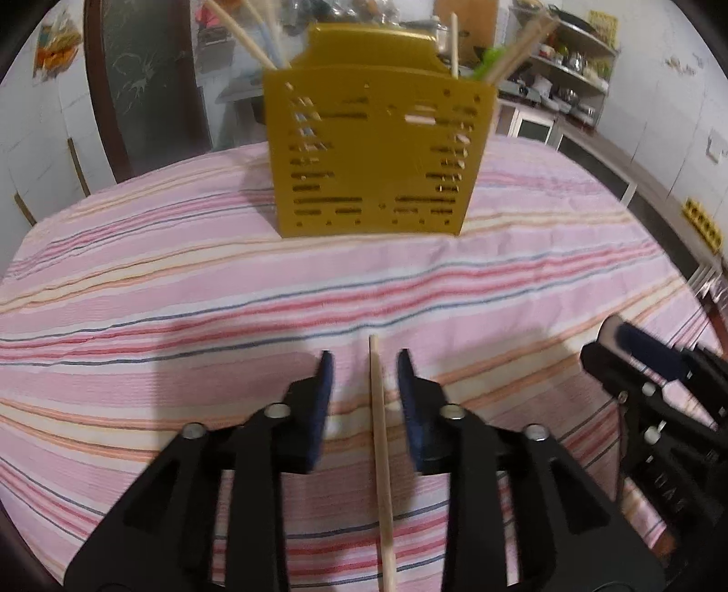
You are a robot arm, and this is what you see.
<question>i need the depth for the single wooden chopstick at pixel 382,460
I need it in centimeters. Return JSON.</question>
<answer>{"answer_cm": 11.8}</answer>
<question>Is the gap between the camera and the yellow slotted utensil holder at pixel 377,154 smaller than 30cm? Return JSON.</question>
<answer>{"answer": true}</answer>
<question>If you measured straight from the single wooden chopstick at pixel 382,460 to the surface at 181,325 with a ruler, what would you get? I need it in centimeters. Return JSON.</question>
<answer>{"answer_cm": 14.8}</answer>
